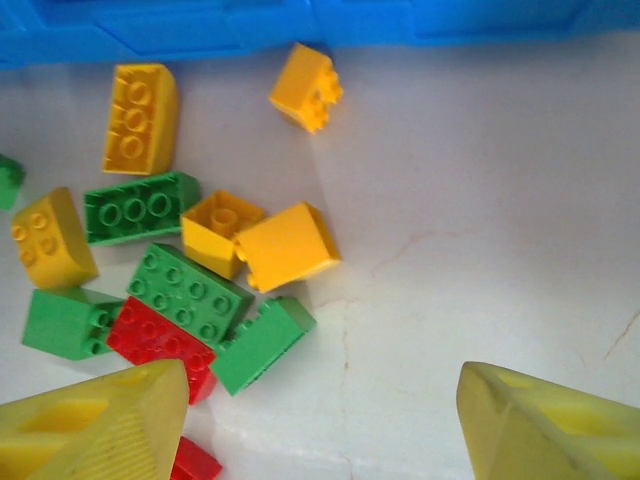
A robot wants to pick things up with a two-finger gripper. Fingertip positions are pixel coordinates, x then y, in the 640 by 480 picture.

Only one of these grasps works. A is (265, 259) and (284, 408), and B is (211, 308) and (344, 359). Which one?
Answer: B

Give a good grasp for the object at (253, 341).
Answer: [[241, 305], [297, 372]]

